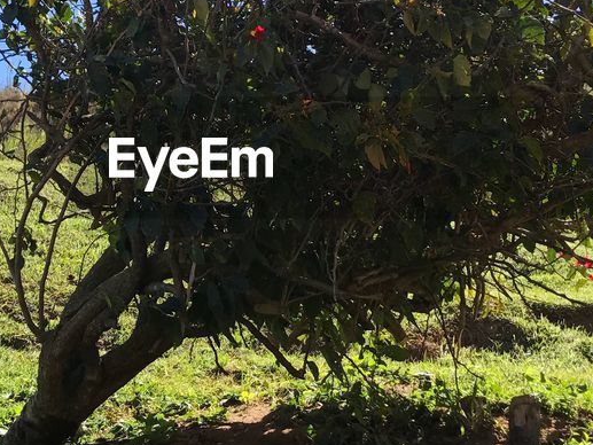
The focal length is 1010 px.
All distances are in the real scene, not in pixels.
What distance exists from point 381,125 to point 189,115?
2.49 feet

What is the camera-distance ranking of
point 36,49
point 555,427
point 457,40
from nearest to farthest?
point 457,40, point 36,49, point 555,427

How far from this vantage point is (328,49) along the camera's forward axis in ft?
12.9

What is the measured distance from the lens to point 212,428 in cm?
564

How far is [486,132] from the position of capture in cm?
370

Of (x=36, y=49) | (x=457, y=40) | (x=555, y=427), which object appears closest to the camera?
(x=457, y=40)

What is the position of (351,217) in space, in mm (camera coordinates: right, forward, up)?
(222, 4110, 24)

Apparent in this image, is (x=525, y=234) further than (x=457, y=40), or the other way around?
(x=525, y=234)

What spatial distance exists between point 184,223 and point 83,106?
0.76 meters

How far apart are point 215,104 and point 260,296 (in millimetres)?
1013

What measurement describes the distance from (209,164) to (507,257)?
6.69ft

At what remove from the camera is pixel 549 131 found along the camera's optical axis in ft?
13.6

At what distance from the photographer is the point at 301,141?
3.54 m

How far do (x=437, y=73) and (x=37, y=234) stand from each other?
7619mm

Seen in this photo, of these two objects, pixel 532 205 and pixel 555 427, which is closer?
pixel 532 205

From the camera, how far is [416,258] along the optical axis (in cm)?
441

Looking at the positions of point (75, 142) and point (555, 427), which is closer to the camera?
point (75, 142)

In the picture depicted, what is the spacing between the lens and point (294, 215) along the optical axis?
4.03m

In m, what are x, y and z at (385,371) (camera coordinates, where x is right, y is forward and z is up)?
(0.55, 6.31, -0.91)

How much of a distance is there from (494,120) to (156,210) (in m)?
1.28

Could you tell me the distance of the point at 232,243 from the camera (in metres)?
3.97

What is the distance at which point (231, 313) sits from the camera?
12.8 ft

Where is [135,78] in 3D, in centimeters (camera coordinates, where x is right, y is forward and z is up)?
(-61, 379, 54)
